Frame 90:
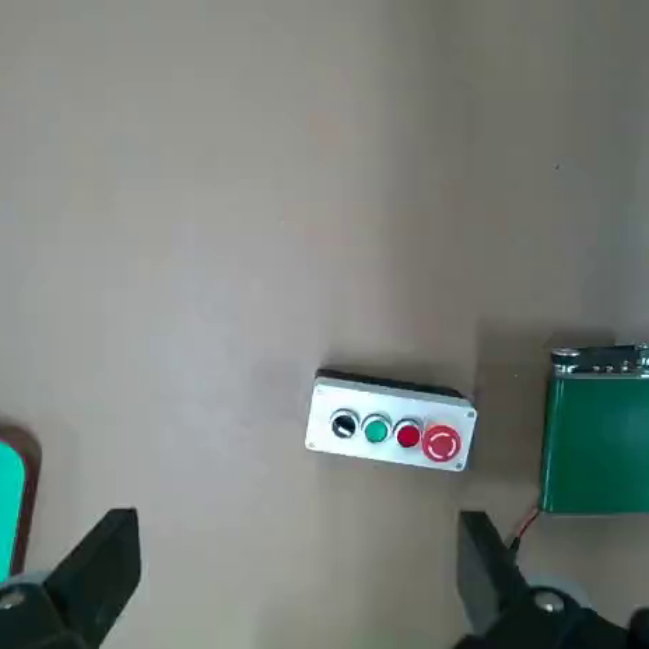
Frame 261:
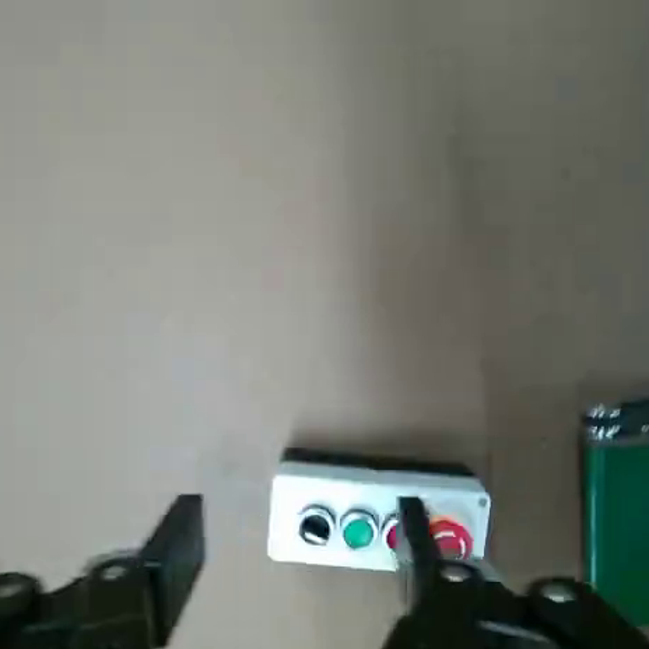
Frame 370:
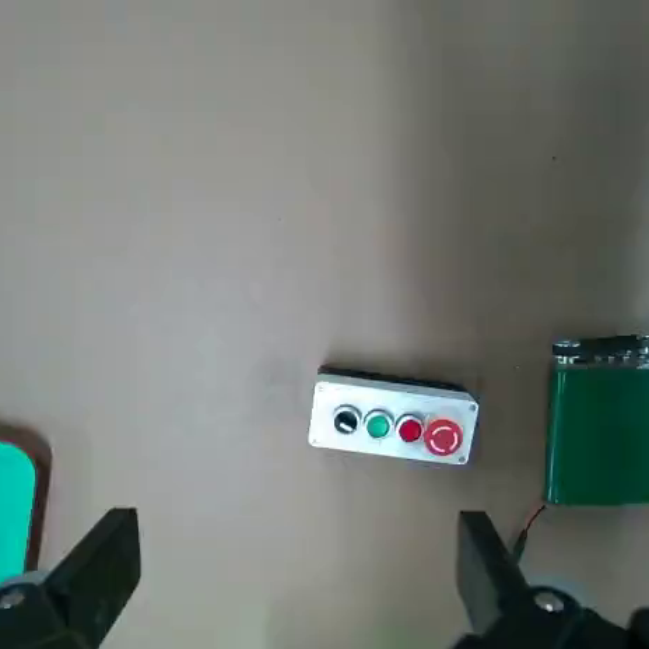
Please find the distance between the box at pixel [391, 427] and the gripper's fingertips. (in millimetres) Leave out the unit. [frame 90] 404
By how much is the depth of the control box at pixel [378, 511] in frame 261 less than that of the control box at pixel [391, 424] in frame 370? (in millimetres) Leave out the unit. 134
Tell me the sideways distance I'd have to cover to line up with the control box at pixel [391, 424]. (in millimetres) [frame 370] right by 63
